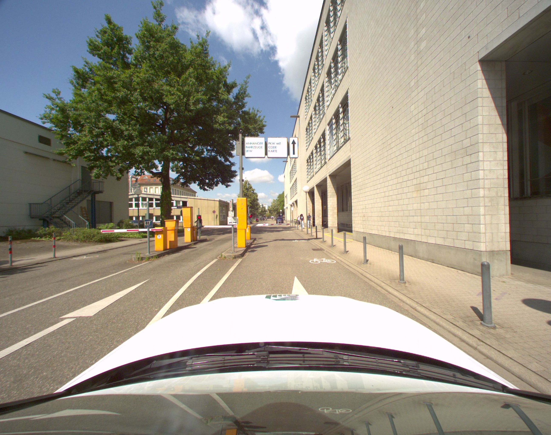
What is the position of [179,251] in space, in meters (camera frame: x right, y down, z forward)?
(-4.62, 1.62, 9.56)

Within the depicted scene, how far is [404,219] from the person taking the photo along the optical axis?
7.27 metres

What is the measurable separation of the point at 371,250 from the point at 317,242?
3.68m

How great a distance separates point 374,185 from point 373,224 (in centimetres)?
180

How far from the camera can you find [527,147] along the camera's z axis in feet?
21.6

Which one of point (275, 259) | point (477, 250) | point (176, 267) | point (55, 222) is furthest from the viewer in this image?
point (55, 222)

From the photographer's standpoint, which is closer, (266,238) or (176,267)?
(176,267)

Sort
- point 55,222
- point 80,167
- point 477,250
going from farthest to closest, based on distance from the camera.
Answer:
point 80,167 > point 55,222 > point 477,250

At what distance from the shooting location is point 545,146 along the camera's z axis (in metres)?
6.61

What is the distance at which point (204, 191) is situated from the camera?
86.9 ft

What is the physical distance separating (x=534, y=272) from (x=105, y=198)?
29.3 m

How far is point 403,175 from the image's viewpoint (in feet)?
23.9

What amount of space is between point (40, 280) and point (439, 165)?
36.8 ft

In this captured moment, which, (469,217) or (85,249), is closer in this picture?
(469,217)

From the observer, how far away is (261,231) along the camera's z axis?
69.0ft

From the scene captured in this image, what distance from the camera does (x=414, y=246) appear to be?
6.81m

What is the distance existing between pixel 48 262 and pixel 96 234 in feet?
17.9

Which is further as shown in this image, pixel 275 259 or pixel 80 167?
pixel 80 167

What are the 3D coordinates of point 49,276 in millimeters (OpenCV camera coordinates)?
(-6478, 1685, 5803)

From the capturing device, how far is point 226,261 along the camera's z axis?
7.01m

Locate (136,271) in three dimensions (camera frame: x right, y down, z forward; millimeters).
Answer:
(-4087, 1574, 5909)

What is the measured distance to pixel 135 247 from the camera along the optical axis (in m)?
11.7

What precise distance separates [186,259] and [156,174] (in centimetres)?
1692
